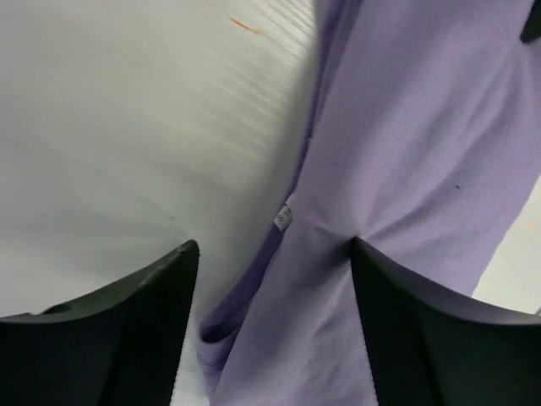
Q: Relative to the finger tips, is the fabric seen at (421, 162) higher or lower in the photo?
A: higher
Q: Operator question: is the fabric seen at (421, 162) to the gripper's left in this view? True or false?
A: false
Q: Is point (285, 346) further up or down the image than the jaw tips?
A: down
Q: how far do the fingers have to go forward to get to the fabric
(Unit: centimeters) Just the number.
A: 3.4
